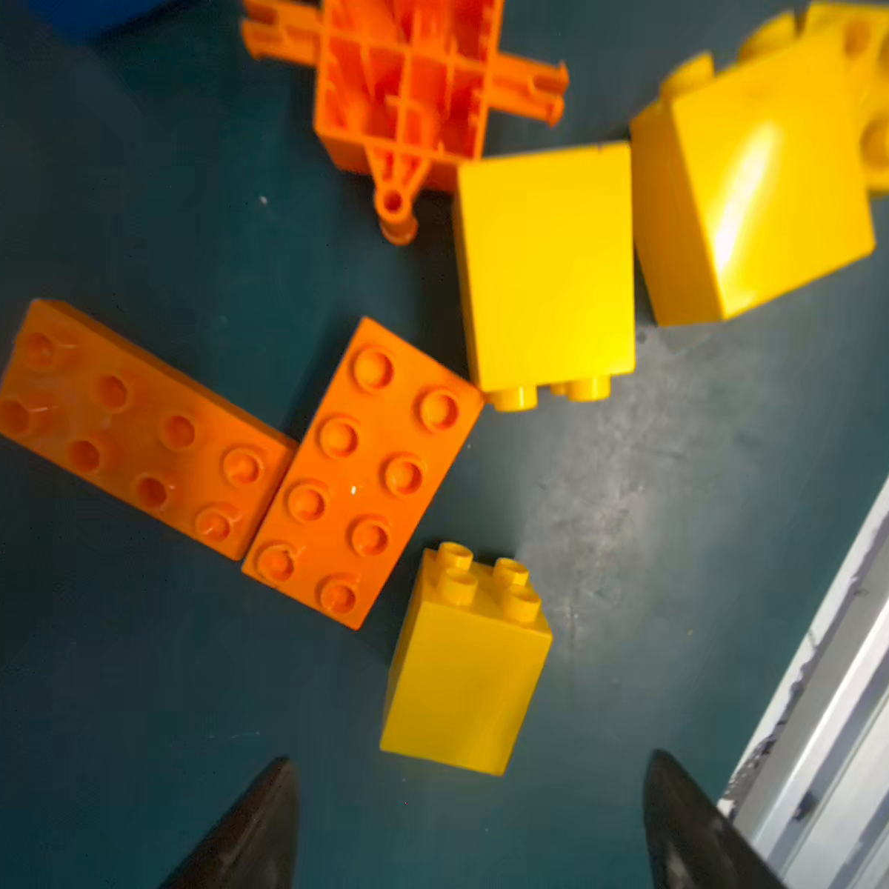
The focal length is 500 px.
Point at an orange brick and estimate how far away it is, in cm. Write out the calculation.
Position in the image: (96, 405)
Endpoints: (104, 490), (170, 368)
Size in the image = sqrt((170 - 104)**2 + (490 - 368)**2) = 139 px
Real size ~ 3.1 cm
Distance from the camera = focal length * real size / size in the image = 500 * 3.1 / 139 = 11.2 cm
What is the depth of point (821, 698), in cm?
16.9
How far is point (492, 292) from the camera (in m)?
0.098
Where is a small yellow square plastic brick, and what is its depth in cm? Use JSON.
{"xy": [476, 637], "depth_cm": 11.8}
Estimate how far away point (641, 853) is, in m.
0.179
